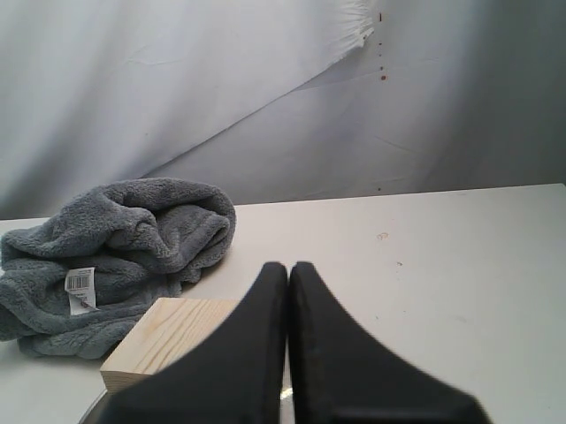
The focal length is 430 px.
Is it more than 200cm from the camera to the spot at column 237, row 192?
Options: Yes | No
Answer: No
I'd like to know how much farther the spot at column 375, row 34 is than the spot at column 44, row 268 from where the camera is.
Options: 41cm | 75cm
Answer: 41cm
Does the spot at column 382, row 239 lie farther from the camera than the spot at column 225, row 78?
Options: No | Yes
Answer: No
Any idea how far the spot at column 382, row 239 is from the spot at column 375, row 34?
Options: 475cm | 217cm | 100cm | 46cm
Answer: 46cm
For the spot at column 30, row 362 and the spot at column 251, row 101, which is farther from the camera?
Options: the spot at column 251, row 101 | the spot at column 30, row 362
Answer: the spot at column 251, row 101
